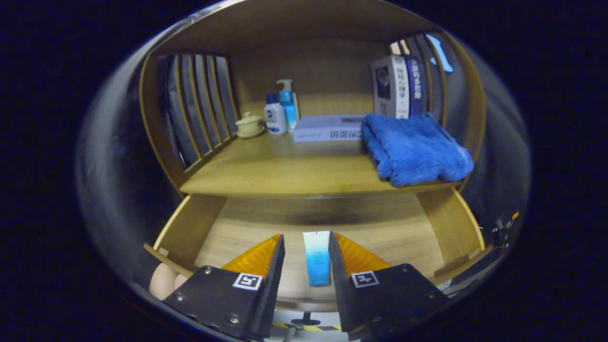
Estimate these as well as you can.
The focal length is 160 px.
### What's the camera depth reading for the blue towel near (413, 147)? No need to be exact.
17 centimetres

### Please tell me the depth of the drawer near (199, 228) as seen from the camera. No need to be exact.
26 centimetres

### camera to the spot at (432, 242) distance pls
No need to be exact.
20 centimetres

### Depth estimate for the spot at (237, 203), please. No need to be exact.
36 centimetres

### How far does the drawer near (199, 228) sit from the spot at (432, 242)? No need to be exact.
47 centimetres

